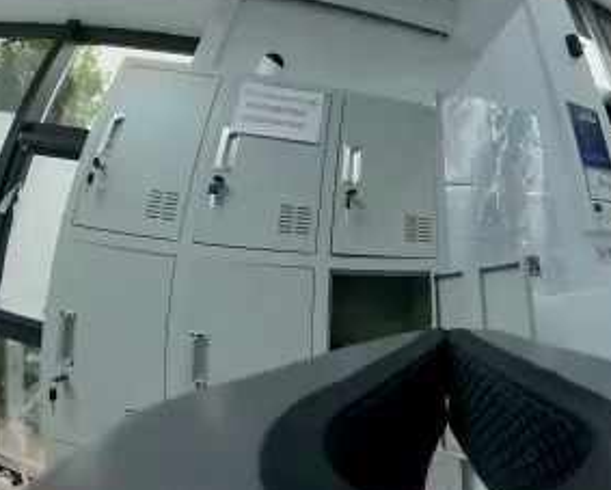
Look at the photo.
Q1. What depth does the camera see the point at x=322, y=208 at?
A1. 75.9 cm.

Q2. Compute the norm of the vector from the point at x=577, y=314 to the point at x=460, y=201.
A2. 46.0 cm.

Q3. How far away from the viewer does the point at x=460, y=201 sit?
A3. 83.1 cm.

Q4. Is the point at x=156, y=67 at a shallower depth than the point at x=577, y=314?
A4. Nope.

